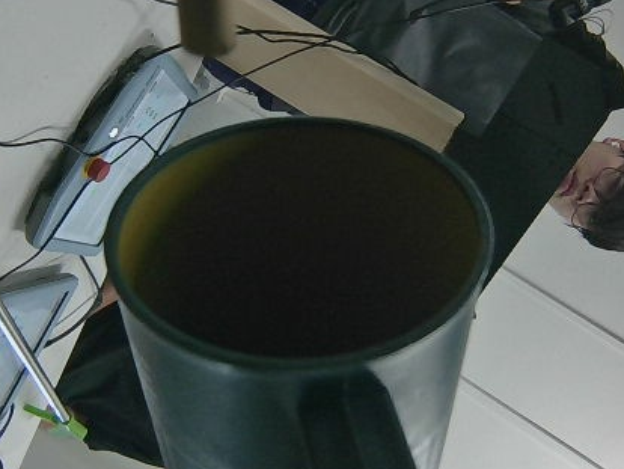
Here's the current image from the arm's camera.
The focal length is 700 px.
Distance of pixel (303, 74) from the lens? Answer: Close to 968 mm.
What's the camera's distance to pixel (321, 103)? Answer: Roughly 977 mm from the viewpoint.
Of pixel (300, 392) and pixel (241, 338), which is a longer way from the camera? Answer: Pixel (241, 338).
So how far away from us is pixel (477, 454) in this picture? Answer: Somewhere near 2540 mm.
Depth of pixel (255, 153) from the viewer? Answer: Depth: 177 mm.
Depth of pixel (145, 116) from the viewer? Answer: 951 mm, roughly.
